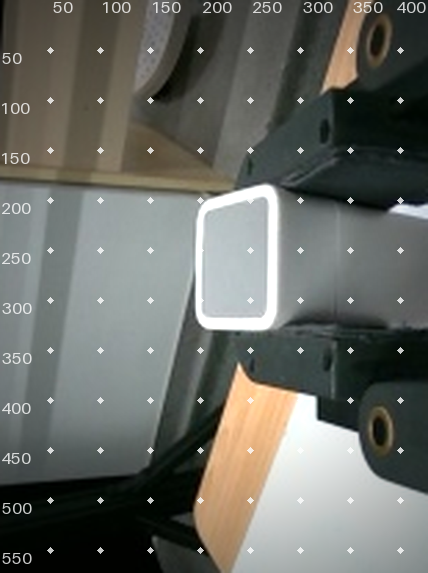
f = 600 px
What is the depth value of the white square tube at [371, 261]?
97 mm
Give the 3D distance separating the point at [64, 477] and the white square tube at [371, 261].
1707 mm
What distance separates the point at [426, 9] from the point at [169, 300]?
1534 mm
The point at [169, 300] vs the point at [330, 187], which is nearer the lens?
the point at [330, 187]
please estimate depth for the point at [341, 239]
94 mm
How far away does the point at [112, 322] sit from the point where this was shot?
1529 mm
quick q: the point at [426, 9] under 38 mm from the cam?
nope
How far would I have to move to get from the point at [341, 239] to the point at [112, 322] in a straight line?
1465 mm
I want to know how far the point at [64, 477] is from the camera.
1658 mm
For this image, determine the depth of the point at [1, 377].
1447 mm
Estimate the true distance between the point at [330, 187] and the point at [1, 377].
1475 mm
